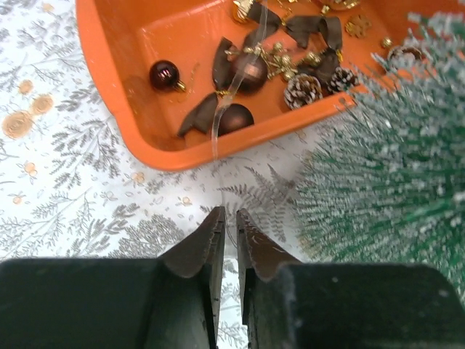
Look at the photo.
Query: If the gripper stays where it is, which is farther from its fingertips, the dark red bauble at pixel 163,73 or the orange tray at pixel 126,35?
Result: orange tray
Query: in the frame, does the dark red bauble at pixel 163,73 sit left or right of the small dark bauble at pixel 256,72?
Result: left
